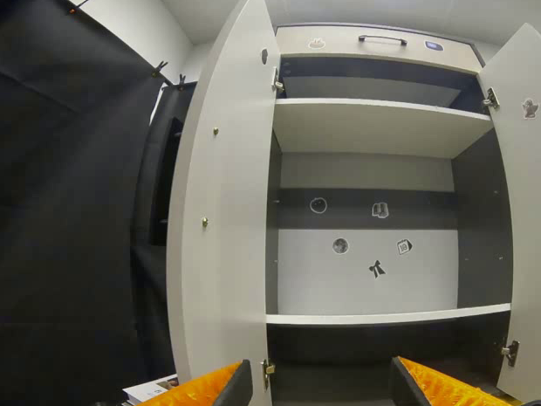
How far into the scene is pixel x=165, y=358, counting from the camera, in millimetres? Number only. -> 834
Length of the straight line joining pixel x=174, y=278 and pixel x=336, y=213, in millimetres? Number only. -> 608
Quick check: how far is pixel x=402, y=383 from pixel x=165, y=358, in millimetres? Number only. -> 1021
